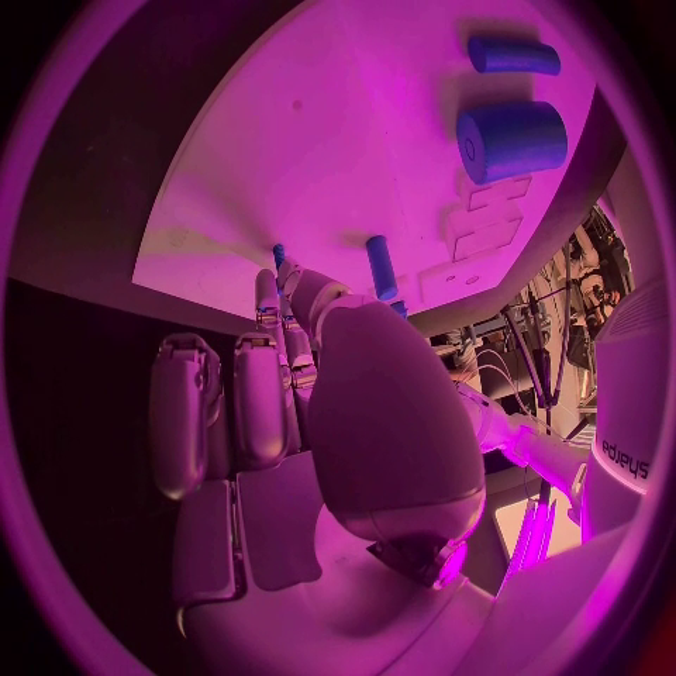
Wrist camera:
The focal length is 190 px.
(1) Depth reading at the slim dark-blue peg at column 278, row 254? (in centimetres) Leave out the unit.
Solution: 12.9
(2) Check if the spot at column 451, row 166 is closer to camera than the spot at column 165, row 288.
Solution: yes
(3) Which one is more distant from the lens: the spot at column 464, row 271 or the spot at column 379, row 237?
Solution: spot at column 464, row 271
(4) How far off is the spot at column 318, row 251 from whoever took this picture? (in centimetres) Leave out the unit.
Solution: 15.7
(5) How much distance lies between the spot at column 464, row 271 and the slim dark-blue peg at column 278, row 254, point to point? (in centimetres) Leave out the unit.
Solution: 22.6
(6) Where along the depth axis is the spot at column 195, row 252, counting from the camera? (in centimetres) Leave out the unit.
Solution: 12.5
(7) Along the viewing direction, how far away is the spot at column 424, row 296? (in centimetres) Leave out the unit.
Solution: 27.7
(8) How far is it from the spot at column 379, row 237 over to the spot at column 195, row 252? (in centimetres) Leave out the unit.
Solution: 14.9
